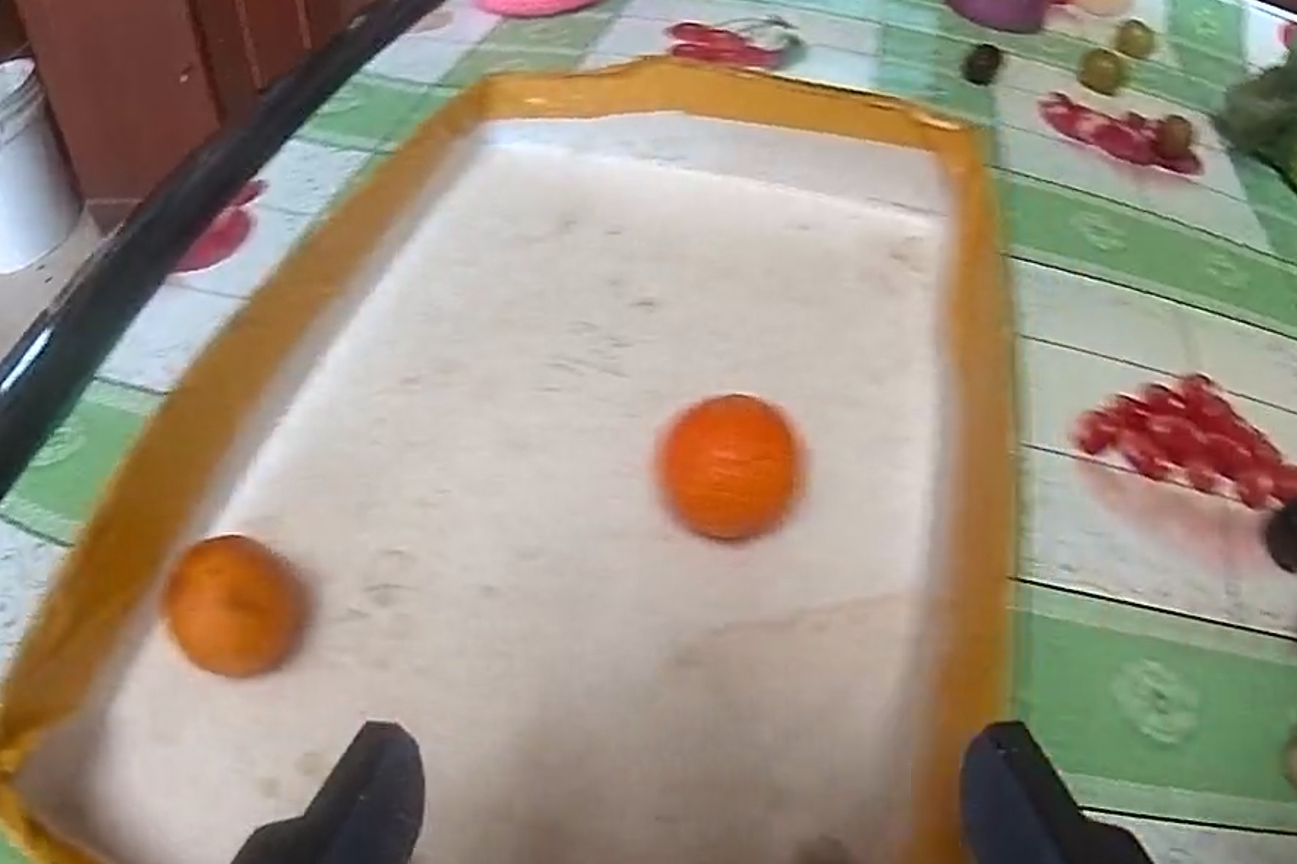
Prompt: As the camera sees it, on which side, right or left, is the brighter orange at x=728, y=467 free to be touched without a sideways swipe also catching the paler orange at x=236, y=605?
Response: right

Prompt: Would a person facing the camera see the brighter orange at x=728, y=467 to the right of the paler orange at x=236, y=605?
Response: no

Prompt: A scanner reads this picture one horizontal line at a time, beginning with the bottom line. Which of the paler orange at x=236, y=605 or the brighter orange at x=728, y=467 does it reach first?
Response: the paler orange

